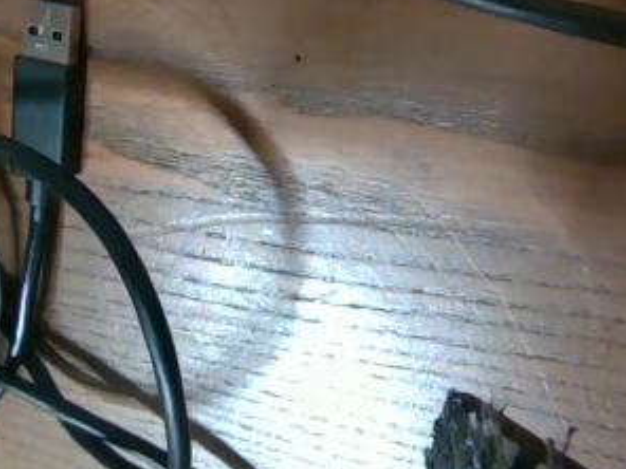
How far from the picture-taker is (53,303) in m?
0.166

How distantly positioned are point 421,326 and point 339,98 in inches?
1.91

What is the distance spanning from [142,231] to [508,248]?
0.246 feet

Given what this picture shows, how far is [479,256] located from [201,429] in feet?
0.261

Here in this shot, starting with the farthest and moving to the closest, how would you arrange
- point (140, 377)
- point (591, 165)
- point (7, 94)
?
point (140, 377) → point (7, 94) → point (591, 165)

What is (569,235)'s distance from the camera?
131mm

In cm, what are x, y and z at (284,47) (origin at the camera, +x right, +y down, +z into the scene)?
(-0.6, -3.5, 13.0)

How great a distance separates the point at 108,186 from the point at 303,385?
0.062m

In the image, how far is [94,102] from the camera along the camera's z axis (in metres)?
0.143

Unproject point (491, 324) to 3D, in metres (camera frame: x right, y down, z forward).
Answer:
(0.033, 0.017, 0.141)

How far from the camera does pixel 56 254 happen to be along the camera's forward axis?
161 mm

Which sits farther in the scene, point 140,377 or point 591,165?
point 140,377

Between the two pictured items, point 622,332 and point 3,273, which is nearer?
point 622,332

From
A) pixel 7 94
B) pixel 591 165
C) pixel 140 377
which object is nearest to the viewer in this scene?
pixel 591 165

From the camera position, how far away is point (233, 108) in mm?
137

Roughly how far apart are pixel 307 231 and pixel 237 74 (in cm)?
3.4

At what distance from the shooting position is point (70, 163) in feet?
0.486

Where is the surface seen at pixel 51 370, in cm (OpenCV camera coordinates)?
(-7.0, 3.7, 17.5)

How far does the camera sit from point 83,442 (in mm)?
177

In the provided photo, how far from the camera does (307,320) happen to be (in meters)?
0.150

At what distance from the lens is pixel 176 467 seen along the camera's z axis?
0.523ft

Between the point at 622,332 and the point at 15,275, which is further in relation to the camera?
the point at 15,275

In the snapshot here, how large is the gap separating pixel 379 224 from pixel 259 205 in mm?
24
